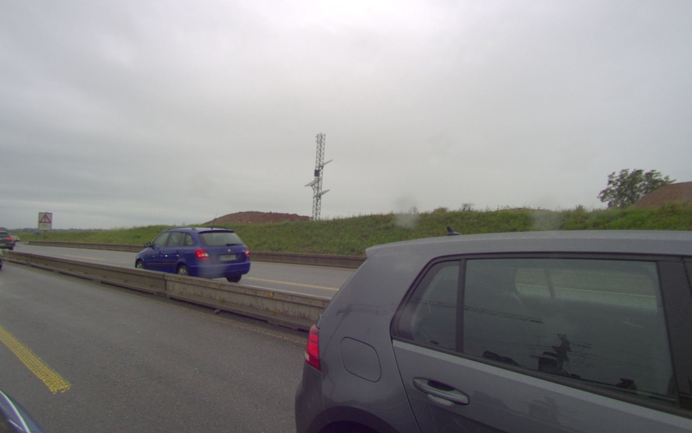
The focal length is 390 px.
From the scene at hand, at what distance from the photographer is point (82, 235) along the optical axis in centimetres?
5577

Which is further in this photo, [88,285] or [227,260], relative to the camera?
[88,285]

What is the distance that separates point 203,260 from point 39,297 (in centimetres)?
351

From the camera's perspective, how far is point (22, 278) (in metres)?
11.6

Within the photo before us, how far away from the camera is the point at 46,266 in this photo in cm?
1436

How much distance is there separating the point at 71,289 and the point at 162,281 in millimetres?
2847

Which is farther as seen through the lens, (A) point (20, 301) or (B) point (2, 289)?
(B) point (2, 289)

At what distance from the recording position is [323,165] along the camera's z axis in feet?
144

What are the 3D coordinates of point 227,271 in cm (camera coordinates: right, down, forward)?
(-254, 112, 822)

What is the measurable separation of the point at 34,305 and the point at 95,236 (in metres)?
53.7

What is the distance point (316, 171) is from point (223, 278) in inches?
1412

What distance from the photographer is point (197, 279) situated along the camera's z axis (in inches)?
353

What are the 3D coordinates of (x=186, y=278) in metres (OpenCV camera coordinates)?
(-3.23, 1.21, 7.70)

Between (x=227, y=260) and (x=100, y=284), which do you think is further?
(x=100, y=284)

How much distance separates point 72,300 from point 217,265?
304cm

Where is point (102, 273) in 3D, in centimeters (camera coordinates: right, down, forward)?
(-698, 157, 1085)

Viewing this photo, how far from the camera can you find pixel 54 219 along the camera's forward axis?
44.3 m

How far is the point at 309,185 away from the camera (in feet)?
143

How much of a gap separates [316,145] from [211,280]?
36.4 meters

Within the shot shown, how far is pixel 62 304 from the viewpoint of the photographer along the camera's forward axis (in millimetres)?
7435

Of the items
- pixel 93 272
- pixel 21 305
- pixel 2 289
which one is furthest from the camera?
pixel 93 272

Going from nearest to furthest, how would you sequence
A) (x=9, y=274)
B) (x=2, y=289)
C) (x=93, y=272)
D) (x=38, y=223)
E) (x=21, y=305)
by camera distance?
1. (x=21, y=305)
2. (x=2, y=289)
3. (x=93, y=272)
4. (x=9, y=274)
5. (x=38, y=223)

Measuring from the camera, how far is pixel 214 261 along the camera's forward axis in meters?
8.61
